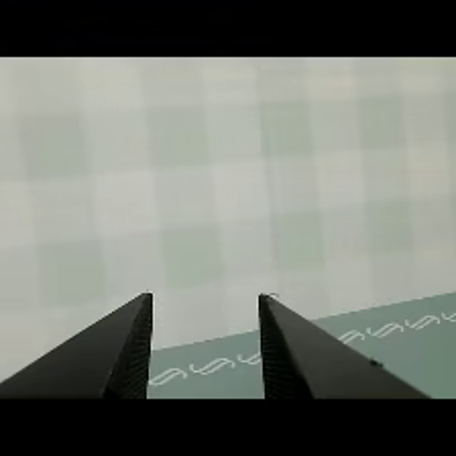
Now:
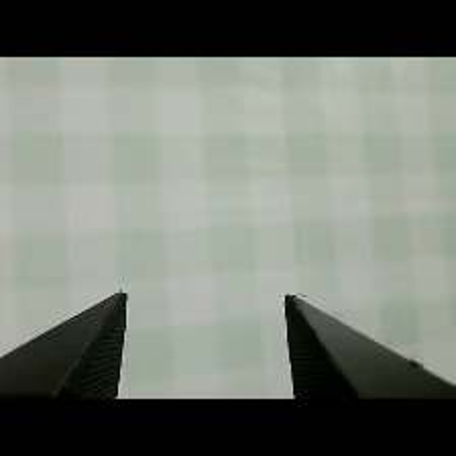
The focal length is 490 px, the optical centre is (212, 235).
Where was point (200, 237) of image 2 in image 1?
[137, 117]
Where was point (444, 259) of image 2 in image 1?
[446, 148]
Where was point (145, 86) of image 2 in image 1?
out of view
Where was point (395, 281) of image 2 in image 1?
[386, 176]
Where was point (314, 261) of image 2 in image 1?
[287, 150]
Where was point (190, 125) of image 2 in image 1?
out of view
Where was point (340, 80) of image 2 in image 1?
out of view
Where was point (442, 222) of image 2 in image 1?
[447, 101]
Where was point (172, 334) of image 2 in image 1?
[103, 245]
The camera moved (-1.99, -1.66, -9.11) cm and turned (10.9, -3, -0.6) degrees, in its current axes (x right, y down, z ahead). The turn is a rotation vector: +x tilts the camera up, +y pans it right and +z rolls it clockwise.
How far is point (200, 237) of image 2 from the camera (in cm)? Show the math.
In image 1: (137, 117)
Lens distortion: small
Without the rotation = (137, 117) rotated by (-10.9, 3, 0.6) degrees = (166, 212)
Parallax in x = 166 - 200 = -34 px
Pixels from centre = 166 - 212 = -46 px
Depth = (focal length * move right - pixels from centre * move ahead) / parallax = (490 * (-1.99) - (-46) * (-9.11)) / (-34) = (-975.1 - 419.06) / (-34) = -1394.16 / (-34) = 41.0 cm
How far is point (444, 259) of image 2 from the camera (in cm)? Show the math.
In image 1: (446, 148)
Lens distortion: small
Without the rotation = (446, 148) rotated by (-10.9, 3, 0.6) degrees = (475, 244)
Parallax in x = 475 - 444 = 31 px
Pixels from centre = 475 - 212 = 263 px
Depth = (focal length * move right - pixels from centre * move ahead) / parallax = (490 * (-1.99) - 263 * (-9.11)) / 31 = (-975.1 - (-2395.93)) / 31 = 1420.83 / 31 = 45.8 cm
